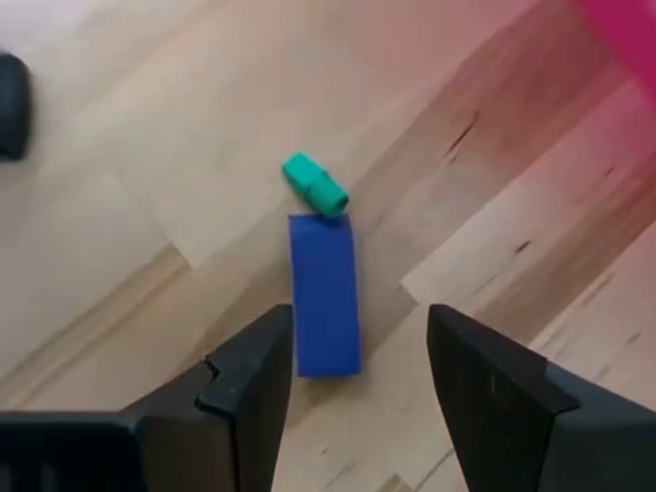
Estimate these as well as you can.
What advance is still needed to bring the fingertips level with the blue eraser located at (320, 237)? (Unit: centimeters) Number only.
3.8
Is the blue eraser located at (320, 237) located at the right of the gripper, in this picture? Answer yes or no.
no
